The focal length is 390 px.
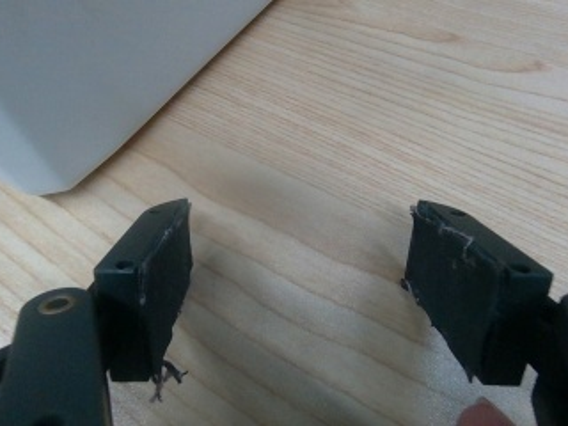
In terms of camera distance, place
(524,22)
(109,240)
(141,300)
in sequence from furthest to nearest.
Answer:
(524,22), (109,240), (141,300)

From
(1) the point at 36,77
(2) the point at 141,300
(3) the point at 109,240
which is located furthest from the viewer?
(3) the point at 109,240

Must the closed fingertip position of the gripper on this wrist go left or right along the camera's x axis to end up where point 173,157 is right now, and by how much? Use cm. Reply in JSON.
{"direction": "left", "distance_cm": 3.9}

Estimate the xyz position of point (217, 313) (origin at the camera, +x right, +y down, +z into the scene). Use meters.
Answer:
(-0.018, 0.027, 0.101)

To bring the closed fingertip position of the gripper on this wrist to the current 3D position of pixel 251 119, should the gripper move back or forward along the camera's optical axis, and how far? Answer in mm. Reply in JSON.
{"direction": "forward", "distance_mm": 22}

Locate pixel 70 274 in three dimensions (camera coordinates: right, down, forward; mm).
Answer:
(-60, 17, 104)

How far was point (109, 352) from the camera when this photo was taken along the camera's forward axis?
0.212 ft

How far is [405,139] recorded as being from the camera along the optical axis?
134 millimetres

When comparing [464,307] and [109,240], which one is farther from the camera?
[109,240]

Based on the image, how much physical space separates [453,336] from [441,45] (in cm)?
12.7

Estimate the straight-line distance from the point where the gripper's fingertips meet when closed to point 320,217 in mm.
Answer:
11

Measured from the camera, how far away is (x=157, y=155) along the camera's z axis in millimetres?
126

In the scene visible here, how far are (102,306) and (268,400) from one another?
1.93 inches

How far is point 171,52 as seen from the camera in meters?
0.124

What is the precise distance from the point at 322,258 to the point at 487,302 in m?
0.050

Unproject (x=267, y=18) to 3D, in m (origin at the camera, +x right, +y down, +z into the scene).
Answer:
(-0.007, -0.083, 0.164)

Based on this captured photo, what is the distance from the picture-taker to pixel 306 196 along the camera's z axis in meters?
0.120

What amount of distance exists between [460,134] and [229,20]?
3.70 inches

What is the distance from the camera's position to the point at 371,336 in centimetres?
10.0

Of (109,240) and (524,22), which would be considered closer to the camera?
(109,240)

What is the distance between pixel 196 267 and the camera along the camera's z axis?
107 mm

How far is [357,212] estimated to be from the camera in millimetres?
119

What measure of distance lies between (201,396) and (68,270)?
51 millimetres

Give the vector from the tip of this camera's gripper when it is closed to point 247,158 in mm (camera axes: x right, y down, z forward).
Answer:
(-14, -24, 14)

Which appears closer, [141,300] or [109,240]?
[141,300]

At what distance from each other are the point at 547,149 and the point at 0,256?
0.175 m

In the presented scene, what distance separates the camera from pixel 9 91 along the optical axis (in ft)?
0.269
